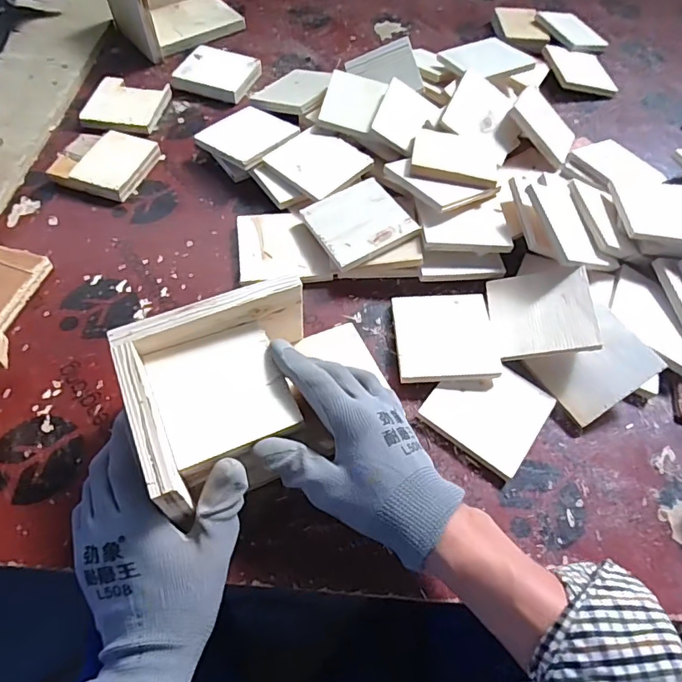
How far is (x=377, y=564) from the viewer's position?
360mm

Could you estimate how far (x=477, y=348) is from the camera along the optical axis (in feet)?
1.462

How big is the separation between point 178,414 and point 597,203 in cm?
46.9

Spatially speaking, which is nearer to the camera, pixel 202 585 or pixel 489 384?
pixel 202 585

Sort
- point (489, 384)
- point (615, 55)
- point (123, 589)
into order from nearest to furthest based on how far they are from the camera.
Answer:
point (123, 589)
point (489, 384)
point (615, 55)

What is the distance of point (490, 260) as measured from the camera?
0.491 m

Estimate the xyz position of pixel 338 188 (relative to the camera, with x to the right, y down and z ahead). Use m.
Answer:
(-0.002, -0.163, 0.523)

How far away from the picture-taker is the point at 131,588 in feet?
0.971

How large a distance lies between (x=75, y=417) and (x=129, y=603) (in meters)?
0.170

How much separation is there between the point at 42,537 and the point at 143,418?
0.450ft

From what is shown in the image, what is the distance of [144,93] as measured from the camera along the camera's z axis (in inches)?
23.87

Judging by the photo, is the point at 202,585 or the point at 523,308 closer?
the point at 202,585

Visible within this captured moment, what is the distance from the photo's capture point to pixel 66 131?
23.31 inches

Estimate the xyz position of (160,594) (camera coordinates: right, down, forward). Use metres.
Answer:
(-0.109, 0.153, 0.296)

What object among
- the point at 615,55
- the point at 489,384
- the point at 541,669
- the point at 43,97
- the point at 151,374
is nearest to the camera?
the point at 541,669

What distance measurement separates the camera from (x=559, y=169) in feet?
1.876

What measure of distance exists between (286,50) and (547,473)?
65.0 centimetres

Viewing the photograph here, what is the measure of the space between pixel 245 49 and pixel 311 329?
1.567 ft

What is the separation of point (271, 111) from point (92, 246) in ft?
0.869

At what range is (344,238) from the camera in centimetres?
47.9

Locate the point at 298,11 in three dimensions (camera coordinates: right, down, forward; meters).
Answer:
(-0.064, -0.507, 0.750)

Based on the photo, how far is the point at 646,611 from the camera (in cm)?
26.8

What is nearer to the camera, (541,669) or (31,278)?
(541,669)
